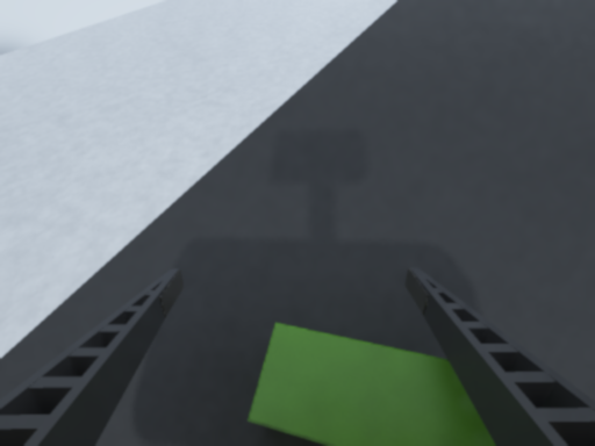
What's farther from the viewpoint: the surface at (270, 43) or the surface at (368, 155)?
surface at (270, 43)
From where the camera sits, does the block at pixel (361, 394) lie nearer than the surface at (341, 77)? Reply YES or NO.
YES
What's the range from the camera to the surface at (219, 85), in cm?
186
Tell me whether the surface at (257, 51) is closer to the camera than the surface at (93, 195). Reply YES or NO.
NO
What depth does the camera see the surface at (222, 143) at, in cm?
137
